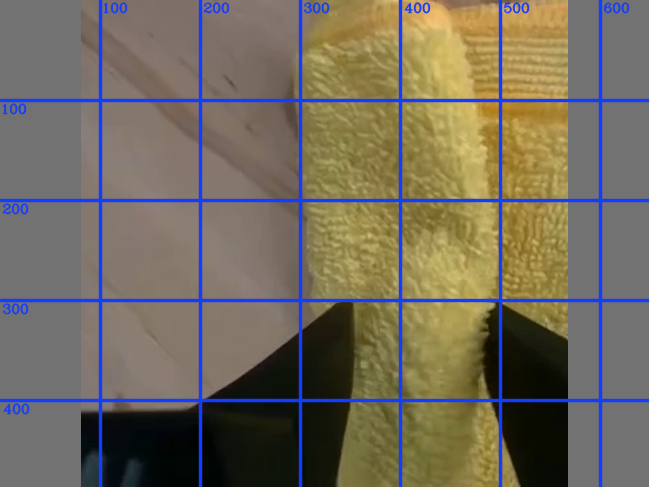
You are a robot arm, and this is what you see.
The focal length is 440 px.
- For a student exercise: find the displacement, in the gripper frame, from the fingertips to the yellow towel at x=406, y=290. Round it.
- 0 centimeters to the left, then 1 centimeter up, then 1 centimeter back
